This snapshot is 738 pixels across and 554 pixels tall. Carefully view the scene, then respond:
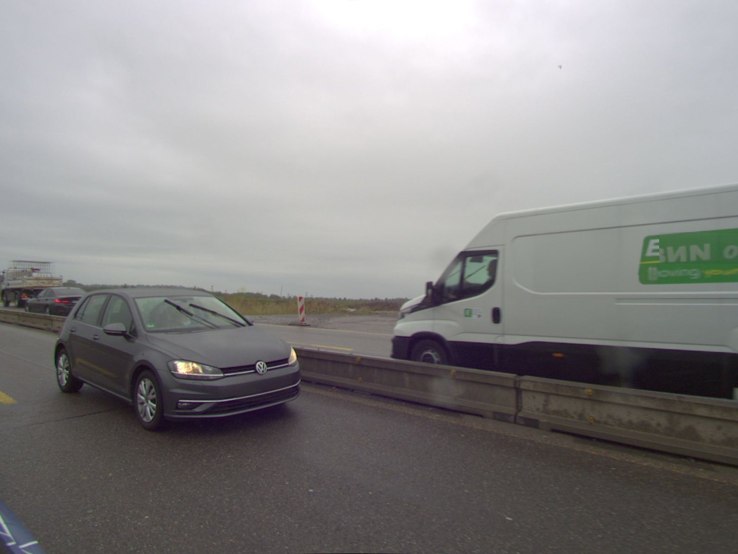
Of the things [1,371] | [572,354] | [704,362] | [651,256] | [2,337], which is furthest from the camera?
[2,337]

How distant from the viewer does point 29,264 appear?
32741mm

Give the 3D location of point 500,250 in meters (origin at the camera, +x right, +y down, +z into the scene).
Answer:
(1.80, -0.35, 6.36)

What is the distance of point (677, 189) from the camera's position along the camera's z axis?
5.22 metres

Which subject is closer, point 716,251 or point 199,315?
point 716,251

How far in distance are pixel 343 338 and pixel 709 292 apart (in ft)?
32.7

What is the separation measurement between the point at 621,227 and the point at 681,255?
0.69m

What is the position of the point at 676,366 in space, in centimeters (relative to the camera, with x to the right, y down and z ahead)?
(335, 94, 512)

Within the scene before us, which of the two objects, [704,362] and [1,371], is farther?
[1,371]

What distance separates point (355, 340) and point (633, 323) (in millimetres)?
8975

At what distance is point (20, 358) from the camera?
9702 millimetres

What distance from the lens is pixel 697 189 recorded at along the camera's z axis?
16.8ft

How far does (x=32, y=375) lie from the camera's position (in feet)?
25.5

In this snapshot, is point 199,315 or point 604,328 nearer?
point 604,328

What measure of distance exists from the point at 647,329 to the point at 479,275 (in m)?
2.15

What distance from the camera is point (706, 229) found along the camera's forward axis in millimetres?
5042

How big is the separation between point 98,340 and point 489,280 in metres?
5.16

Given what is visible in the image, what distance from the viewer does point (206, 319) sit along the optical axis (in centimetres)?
672

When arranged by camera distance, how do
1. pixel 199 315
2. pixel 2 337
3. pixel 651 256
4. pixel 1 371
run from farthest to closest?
pixel 2 337, pixel 1 371, pixel 199 315, pixel 651 256

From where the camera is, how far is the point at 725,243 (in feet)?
16.1

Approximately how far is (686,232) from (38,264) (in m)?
39.4

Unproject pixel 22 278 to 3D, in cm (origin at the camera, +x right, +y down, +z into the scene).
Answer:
(-2572, 9, 3339)

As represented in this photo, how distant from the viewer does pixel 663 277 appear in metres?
5.24
